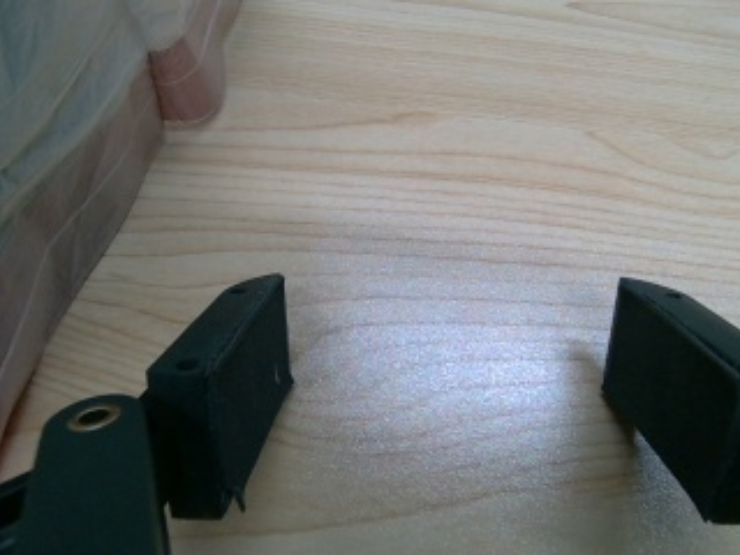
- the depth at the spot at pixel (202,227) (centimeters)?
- 12.7 cm
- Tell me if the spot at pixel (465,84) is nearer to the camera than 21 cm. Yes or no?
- yes
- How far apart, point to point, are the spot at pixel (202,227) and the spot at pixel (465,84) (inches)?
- 3.4 in
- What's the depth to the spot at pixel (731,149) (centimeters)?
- 13.3 cm
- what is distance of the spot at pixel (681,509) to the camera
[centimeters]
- 8.9 cm
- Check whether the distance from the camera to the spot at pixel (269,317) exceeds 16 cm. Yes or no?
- no
